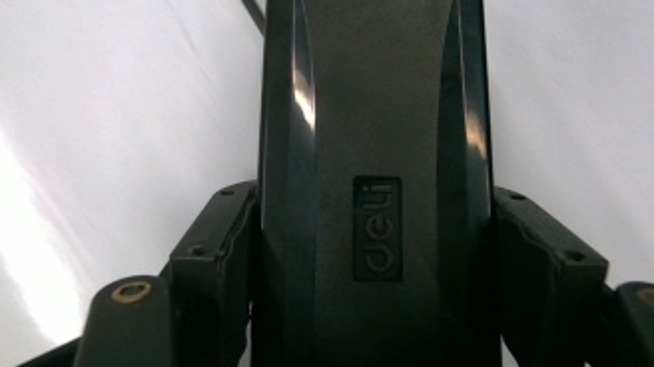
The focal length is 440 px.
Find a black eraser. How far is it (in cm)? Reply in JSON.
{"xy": [375, 190], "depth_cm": 8.1}
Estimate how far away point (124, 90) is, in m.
0.12
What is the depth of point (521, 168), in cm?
13.5
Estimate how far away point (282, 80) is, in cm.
8.5
